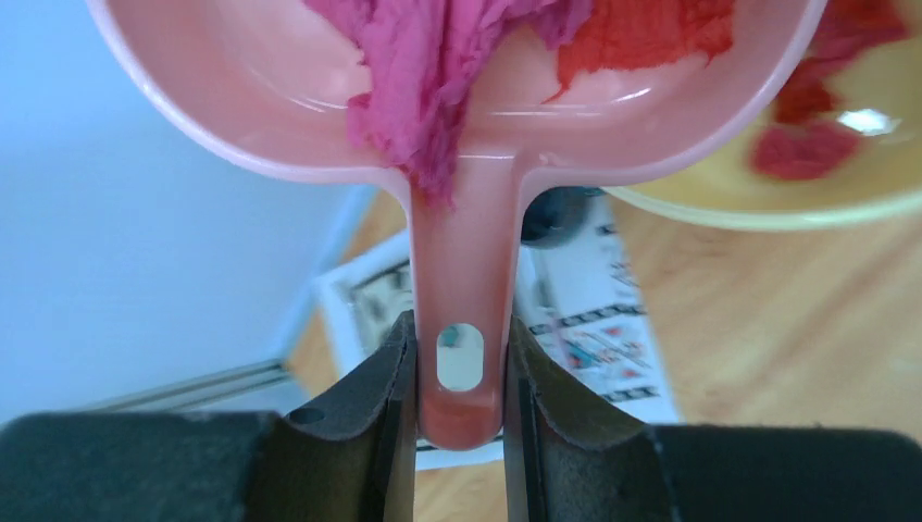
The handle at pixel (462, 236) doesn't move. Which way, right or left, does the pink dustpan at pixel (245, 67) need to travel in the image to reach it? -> right
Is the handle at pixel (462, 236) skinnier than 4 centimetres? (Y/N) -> Y
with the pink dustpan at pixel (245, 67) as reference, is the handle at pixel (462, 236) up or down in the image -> down
